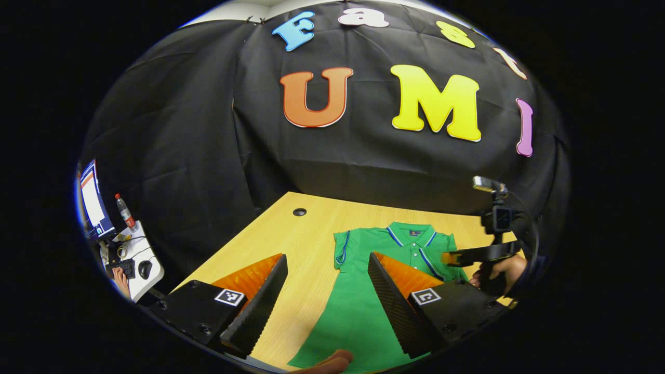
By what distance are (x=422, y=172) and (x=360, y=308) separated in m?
0.520

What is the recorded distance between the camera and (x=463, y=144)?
441 millimetres

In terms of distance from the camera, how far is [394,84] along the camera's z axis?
0.452 meters

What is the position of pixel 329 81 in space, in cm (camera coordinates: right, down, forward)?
(-0.7, -47.8, 51.9)

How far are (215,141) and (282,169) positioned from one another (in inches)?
14.19

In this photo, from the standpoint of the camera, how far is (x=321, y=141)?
24.25 inches

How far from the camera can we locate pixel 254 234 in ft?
1.568

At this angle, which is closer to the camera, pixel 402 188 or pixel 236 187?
pixel 402 188

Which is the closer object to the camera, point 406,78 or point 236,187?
point 406,78

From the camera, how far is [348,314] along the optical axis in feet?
0.785

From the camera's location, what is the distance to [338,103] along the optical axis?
0.543 m

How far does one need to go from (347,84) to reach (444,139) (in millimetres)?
424

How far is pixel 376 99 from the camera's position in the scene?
1.633ft

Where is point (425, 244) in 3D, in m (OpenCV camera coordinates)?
(0.280, 0.187, 0.415)

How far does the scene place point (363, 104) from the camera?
0.518m

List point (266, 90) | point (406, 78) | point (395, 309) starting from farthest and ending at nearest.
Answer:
point (266, 90), point (406, 78), point (395, 309)

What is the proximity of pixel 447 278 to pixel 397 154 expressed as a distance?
1.555 feet
